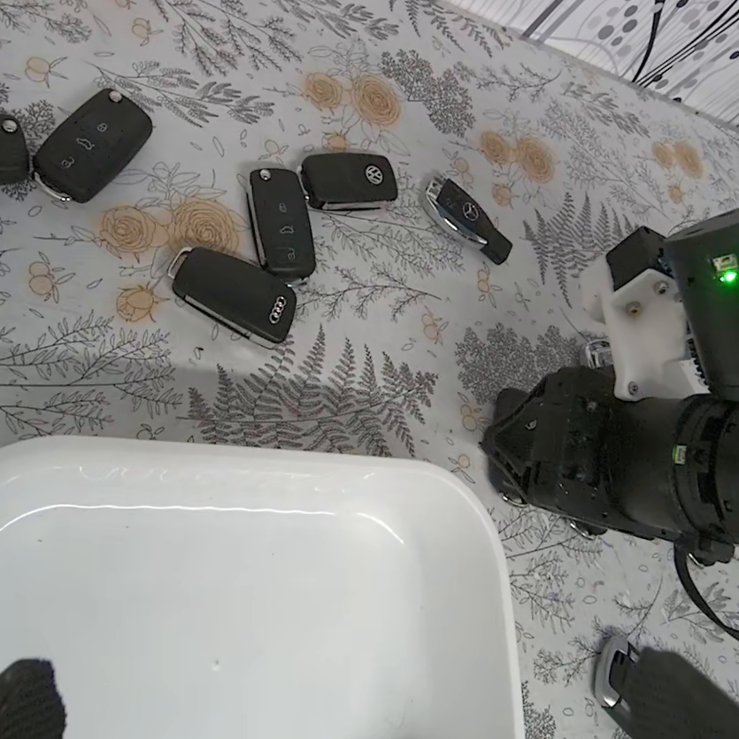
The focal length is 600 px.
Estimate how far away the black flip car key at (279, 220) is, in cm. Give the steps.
Physical size: about 6.6 cm
Edges: (272, 168), (289, 281)
Apparent size = sqrt((289 - 272)^2 + (281 - 168)^2) = 114 px
Depth = focal length * physical size / apparent size = 600 * 6.6 / 114 = 34.7 cm
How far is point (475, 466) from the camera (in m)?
0.376
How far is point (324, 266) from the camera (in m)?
0.372
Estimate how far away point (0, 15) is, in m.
0.328
